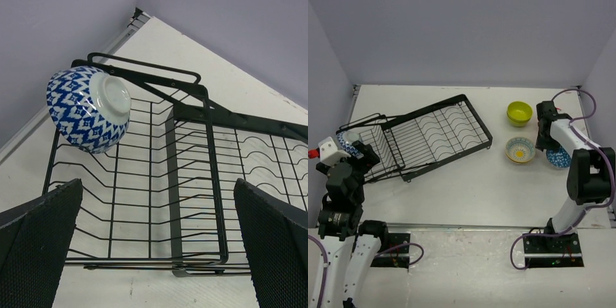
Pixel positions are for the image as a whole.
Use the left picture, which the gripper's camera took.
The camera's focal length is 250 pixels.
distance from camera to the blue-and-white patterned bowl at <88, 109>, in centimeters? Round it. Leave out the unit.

28

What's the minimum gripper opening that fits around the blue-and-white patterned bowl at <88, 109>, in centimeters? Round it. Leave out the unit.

10

